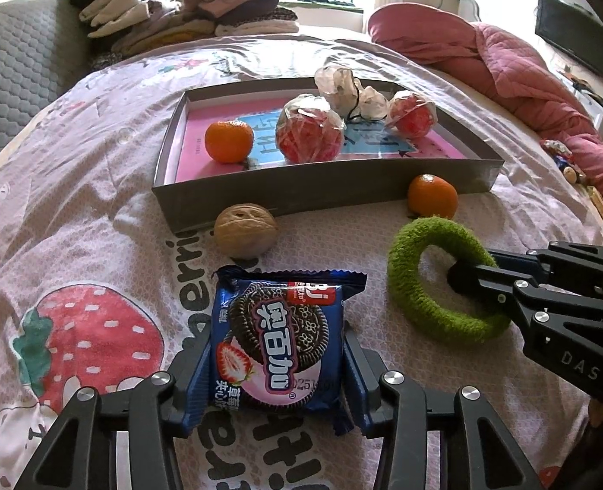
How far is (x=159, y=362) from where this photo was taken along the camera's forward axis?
4.05 inches

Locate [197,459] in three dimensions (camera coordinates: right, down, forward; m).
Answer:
(-0.042, 0.092, 0.080)

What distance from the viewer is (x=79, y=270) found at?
13.0 centimetres

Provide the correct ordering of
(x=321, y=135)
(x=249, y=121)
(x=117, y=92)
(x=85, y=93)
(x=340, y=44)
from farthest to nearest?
(x=340, y=44), (x=85, y=93), (x=117, y=92), (x=249, y=121), (x=321, y=135)

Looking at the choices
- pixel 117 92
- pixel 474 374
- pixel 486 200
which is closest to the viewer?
pixel 474 374

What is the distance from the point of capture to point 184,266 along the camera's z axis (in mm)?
143

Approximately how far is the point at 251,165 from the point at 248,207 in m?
0.080

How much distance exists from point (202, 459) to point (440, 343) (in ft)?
0.424

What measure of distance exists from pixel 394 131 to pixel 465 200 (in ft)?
0.360

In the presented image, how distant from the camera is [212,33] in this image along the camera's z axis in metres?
0.875

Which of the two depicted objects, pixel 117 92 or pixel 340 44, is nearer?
pixel 117 92

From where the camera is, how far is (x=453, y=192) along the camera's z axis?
0.536 ft

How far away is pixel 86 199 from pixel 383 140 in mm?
290

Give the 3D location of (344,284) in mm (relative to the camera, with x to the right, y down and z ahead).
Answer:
(19, 17, 113)

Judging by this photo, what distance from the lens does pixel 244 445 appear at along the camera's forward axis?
8.9cm

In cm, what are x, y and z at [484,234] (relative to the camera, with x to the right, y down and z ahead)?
(14.5, -1.0, 17.5)

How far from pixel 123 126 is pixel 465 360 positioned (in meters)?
0.410

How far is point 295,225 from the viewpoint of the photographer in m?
0.168

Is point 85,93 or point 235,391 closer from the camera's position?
point 235,391

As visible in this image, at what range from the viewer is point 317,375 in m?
0.091

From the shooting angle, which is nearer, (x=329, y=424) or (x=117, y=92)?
(x=329, y=424)

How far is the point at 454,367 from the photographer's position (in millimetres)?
113

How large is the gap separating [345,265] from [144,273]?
118mm
